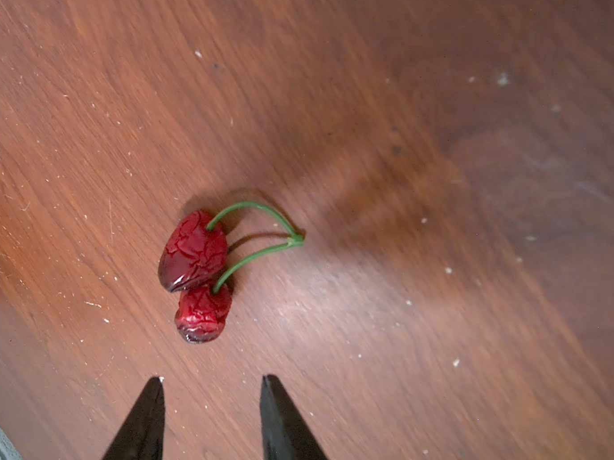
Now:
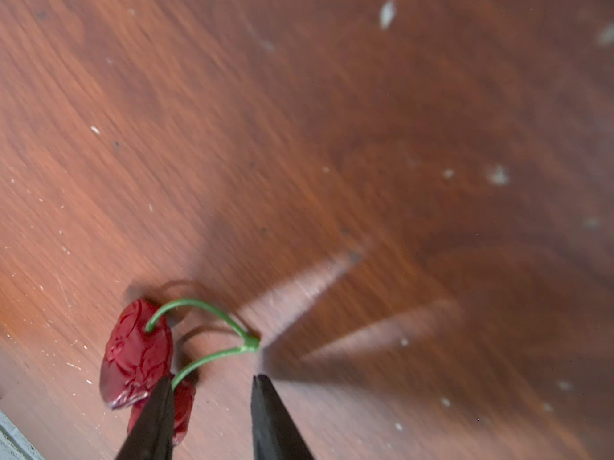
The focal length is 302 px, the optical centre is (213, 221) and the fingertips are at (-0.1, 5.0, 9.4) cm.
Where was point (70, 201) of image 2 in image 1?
[150, 121]
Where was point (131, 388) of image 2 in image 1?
[195, 267]
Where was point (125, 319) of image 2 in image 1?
[186, 223]
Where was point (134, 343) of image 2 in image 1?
[197, 237]
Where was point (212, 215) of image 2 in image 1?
[287, 125]
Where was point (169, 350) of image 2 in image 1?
[224, 248]
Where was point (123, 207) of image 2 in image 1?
[204, 124]
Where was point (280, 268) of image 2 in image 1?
[335, 168]
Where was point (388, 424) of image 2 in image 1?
[400, 302]
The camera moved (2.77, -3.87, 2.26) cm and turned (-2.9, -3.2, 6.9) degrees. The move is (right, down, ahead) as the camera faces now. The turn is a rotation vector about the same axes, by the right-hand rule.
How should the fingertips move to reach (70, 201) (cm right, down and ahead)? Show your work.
Same point in image 1: (150, 121)
Lens distortion: small
With the camera's turn undone = (150, 121) rotated by (2.9, 3.2, -6.9) degrees = (154, 112)
Disparity in y = 112 - 201 = -89 px
Pixels from centre = 112 - 221 = -109 px
Depth = (focal length · move down - pixels from centre · move ahead) / disparity = (302 · (-3.87) - (-109) · 2.26) / (-89) = (-1168.74 - (-246.34)) / (-89) = -922.4 / (-89) = 10.4 cm
Right of the camera = (x - centre x) · depth / focal length = (70 - 213) · 10.4 / 302 = -4.9 cm
Down from the camera = (y - centre y) · depth / focal length = (201 - 221) · 10.4 / 302 = -0.7 cm
From the fingertips = (right, down, depth) - fingertips = (-4.9, -0.7, 10.4) - (-0.1, 5.0, 9.4) = (-4.8, -5.7, 1.0) cm
Is that point where the fingertips would close? no
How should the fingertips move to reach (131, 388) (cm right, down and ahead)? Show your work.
Same point in image 1: (195, 267)
Lens distortion: small
With the camera's turn undone = (195, 267) rotated by (2.9, 3.2, -6.9) degrees = (217, 252)
Disparity in y = 252 - 388 = -136 px
Pixels from centre = 252 - 221 = 31 px
Depth = (focal length · move down - pixels from centre · move ahead) / disparity = (302 · (-3.87) - 31 · 2.26) / (-136) = (-1168.74 - 70.06) / (-136) = -1238.8 / (-136) = 9.1 cm
Right of the camera ≈ -2.5 cm
Down from the camera ≈ 4.7 cm
From the fingertips = (right, down, depth) - fingertips = (-2.5, 4.7, 9.1) - (-0.1, 5.0, 9.4) = (-2.4, -0.3, -0.3) cm
Is that point where the fingertips would close? maybe
